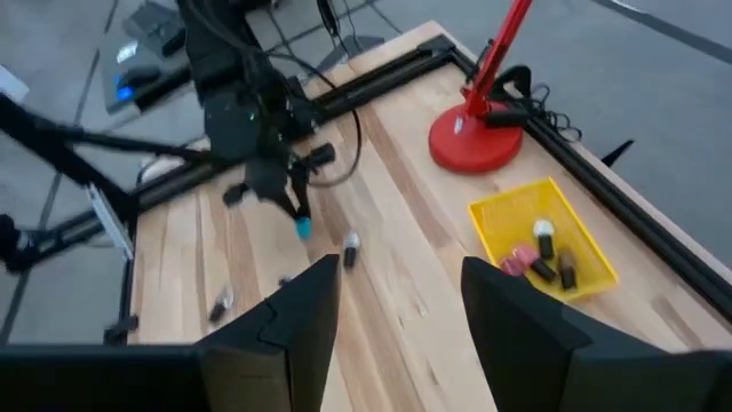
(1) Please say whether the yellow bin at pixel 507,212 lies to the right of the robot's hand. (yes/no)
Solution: yes
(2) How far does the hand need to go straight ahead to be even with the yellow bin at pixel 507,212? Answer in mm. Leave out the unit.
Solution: 368
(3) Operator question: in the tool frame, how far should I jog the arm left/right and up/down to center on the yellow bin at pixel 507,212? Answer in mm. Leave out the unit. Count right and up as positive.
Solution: [176, -123]
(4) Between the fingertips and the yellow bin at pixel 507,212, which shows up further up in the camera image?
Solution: the yellow bin at pixel 507,212
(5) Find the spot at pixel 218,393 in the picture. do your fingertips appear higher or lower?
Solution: higher
